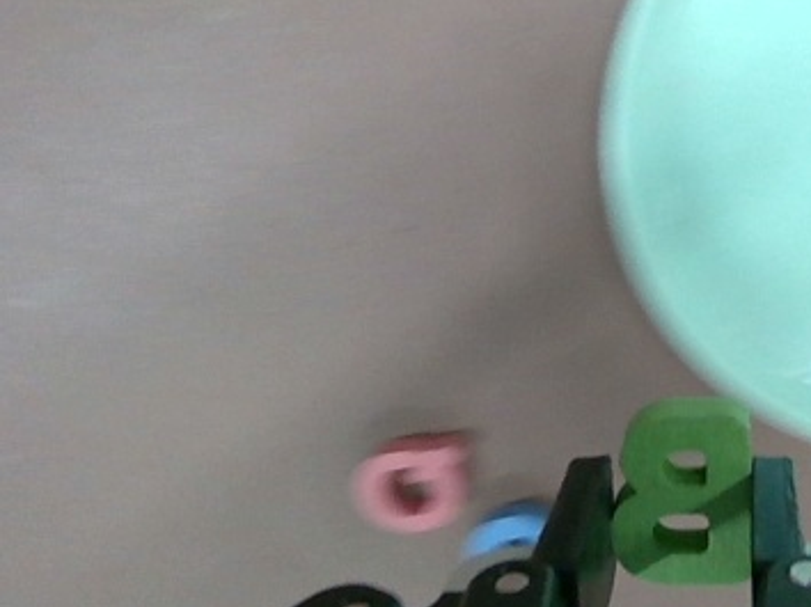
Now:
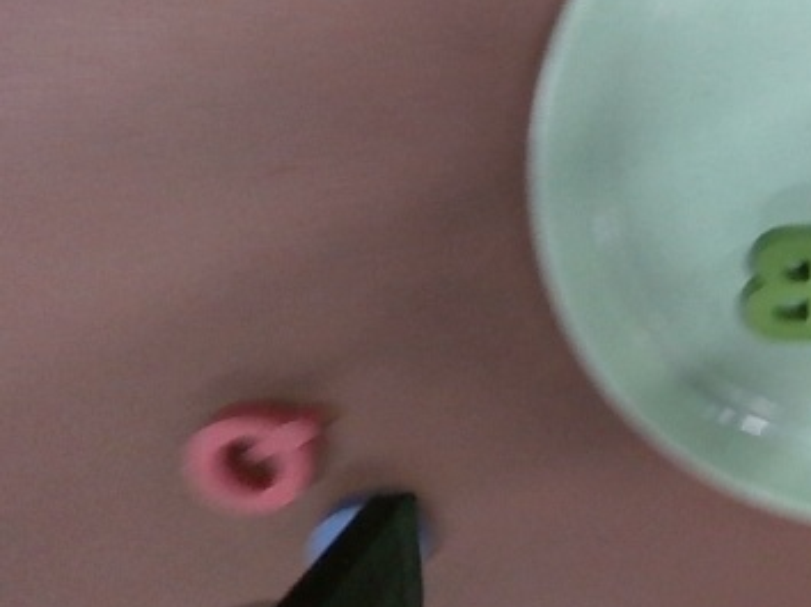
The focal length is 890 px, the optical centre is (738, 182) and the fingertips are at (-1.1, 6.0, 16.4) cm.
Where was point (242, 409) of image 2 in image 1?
[397, 443]
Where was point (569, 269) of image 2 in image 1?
[667, 270]
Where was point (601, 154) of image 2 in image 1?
[676, 170]
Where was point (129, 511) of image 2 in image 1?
[315, 546]
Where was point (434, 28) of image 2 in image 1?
[509, 89]
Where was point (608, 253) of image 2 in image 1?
[695, 254]
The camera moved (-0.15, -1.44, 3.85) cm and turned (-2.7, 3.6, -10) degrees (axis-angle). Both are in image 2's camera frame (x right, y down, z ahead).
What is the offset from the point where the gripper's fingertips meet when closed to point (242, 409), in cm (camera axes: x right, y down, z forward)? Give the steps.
Same point in image 1: (397, 443)
Lens distortion: small
Corrected for the turn = (397, 443) rotated by (2.7, -3.6, 10) degrees = (298, 336)
Parallax in y = 336 − 409 = -73 px
Pixels from centre = 336 − 182 = 154 px
Depth = (focal length × move down − pixels from centre × move ahead) / parallax = (890 × (-1.44) − 154 × 3.85) / (-73) = (-1281.6 − 592.9) / (-73) = -1874.5 / (-73) = 25.7 cm
Right of the camera ≈ -14.5 cm
Down from the camera ≈ 6.6 cm
From the fingertips = (right, down, depth) − fingertips = (-14.5, 6.6, 25.7) − (-1.1, 6.0, 16.4) = (-13.4, 0.6, 9.3) cm
Between the fingers? no
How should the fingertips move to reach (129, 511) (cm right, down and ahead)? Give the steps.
Same point in image 1: (315, 546)
Lens distortion: small
Corrected for the turn = (315, 546) rotated by (2.7, -3.6, 10) degrees = (197, 425)
Parallax in y = 425 − 511 = -86 px
Pixels from centre = 425 − 182 = 243 px
Depth = (focal length × move down − pixels from centre × move ahead) / parallax = (890 × (-1.44) − 243 × 3.85) / (-86) = (-1281.6 − 935.55) / (-86) = -2217.15 / (-86) = 25.8 cm
Right of the camera ≈ -17.9 cm
Down from the camera ≈ 9.7 cm
From the fingertips = (right, down, depth) − fingertips = (-17.9, 9.7, 25.8) − (-1.1, 6.0, 16.4) = (-16.8, 3.7, 9.4) cm
Between the fingers? no
